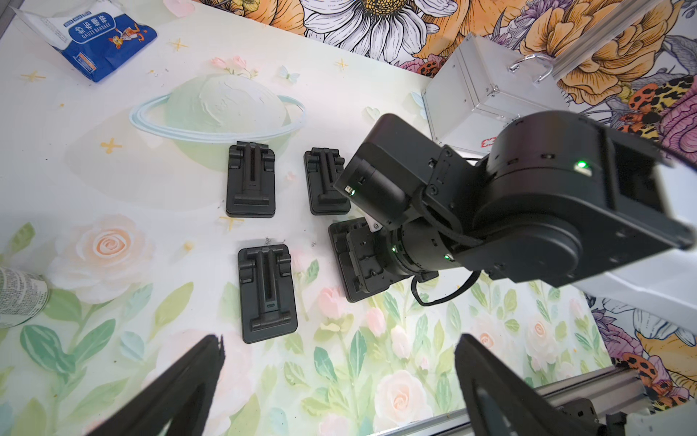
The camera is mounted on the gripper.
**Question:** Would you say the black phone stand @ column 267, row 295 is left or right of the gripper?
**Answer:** left

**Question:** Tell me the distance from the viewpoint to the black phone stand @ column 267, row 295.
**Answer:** around 316 millimetres

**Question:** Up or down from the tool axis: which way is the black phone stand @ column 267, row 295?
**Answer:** down

